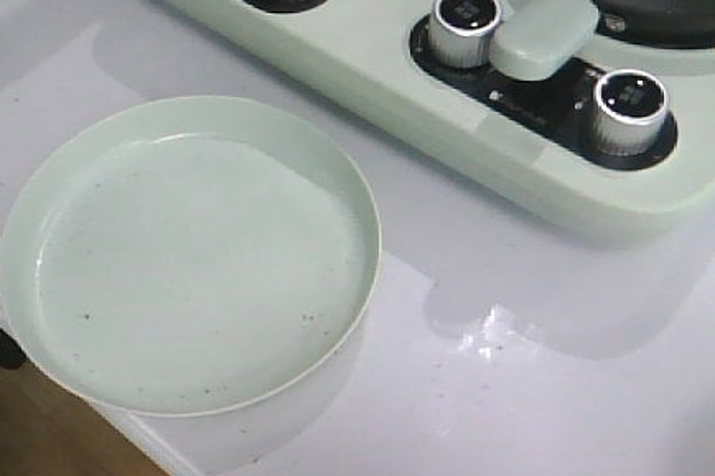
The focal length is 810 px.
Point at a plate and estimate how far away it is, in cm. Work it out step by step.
Location: (191, 249)
Edge pixels: (0, 256), (378, 256)
Apparent span = 378 - 0 = 378 px
Real span ≈ 18.4 cm
Distance = focal length · real span / apparent span = 810 · 18.4 / 378 = 39.4 cm
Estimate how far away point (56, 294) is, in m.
0.403
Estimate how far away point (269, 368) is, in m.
0.378
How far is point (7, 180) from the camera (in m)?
0.445
